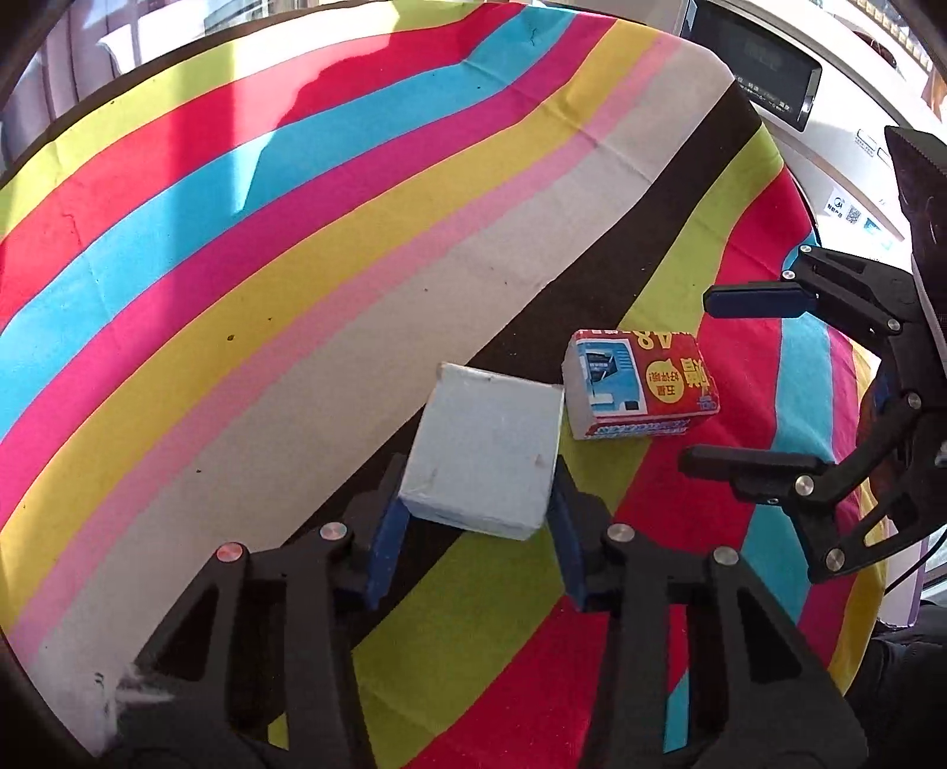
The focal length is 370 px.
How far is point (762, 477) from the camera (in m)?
0.087
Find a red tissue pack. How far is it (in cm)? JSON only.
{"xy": [641, 385], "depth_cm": 12.4}
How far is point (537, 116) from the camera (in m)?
0.268
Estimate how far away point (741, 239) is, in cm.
25.2
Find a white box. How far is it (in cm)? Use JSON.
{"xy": [486, 449], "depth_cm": 9.9}
